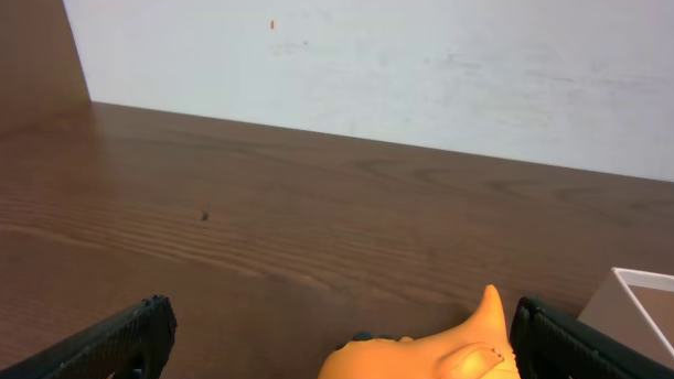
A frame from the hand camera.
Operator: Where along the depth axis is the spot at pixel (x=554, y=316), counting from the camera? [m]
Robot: Looks like 0.079m.
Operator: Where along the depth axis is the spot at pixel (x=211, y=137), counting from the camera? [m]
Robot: Looks like 0.571m.
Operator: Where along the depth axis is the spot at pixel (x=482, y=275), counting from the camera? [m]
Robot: Looks like 0.354m.
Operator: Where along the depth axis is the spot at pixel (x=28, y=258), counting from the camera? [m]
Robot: Looks like 0.322m.
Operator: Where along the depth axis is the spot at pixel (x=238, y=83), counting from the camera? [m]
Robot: Looks like 0.600m.
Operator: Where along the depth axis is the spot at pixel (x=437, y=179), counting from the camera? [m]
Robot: Looks like 0.515m.
